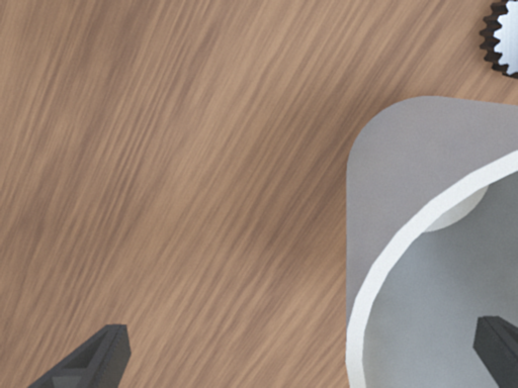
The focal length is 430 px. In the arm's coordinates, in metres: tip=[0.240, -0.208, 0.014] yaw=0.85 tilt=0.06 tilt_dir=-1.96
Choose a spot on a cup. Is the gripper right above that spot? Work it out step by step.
Cup: at (447, 259)
Spot straight below the gripper: (295, 196)
Offset right in the image ≈ 0.056 m
Offset up in the image ≈ -0.017 m
Image right, in the arm's axes = (cos(yaw), sin(yaw)) = (cos(0.85), sin(0.85)) = (0.660, 0.751)
Image up, in the arm's axes = (-sin(yaw), cos(yaw)) = (-0.751, 0.660)
Move = offset right · image right + offset up · image up = 0.056 · (0.660, 0.751) + (-0.017) · (-0.751, 0.660) = (0.050, 0.031) m
Target = tip + move = (0.240, -0.208) + (0.050, 0.031) = (0.290, -0.177) m
Distance to move = √(0.050² + 0.031²) = 0.059 m
Lined up (within 0.02 m)? 0.059 ≥ 0.02, so no
